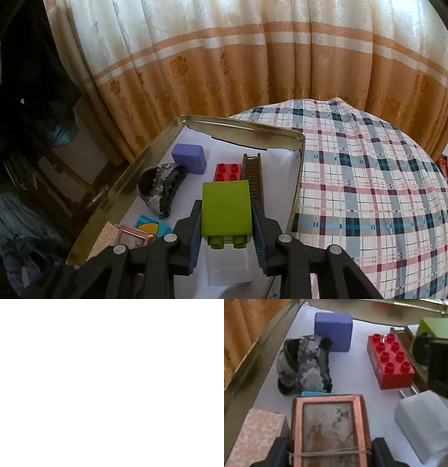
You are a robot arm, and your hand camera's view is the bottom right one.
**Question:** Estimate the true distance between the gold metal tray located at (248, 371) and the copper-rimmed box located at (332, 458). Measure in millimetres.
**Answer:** 111

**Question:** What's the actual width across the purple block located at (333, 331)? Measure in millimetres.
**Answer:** 39

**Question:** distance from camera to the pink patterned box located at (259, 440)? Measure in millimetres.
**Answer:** 122

